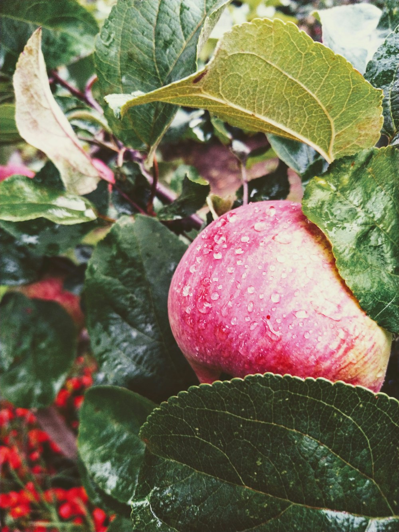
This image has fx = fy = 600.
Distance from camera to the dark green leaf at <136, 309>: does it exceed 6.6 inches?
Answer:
yes
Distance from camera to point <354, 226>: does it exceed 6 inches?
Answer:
yes
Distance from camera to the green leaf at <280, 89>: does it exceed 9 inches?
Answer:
no
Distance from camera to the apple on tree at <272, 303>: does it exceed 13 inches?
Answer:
no
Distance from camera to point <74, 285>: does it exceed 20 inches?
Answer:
no
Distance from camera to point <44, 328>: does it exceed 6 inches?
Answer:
yes
